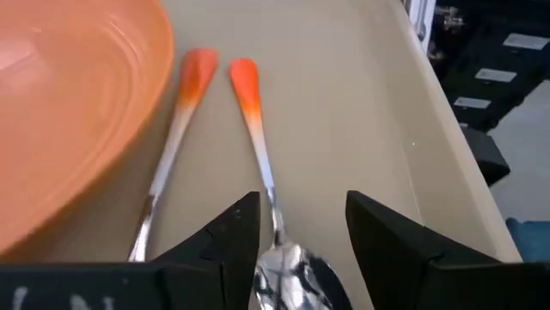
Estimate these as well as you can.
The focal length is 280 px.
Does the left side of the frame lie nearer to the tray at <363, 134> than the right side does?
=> No.
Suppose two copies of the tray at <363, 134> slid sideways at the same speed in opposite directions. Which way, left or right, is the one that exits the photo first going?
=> Right.
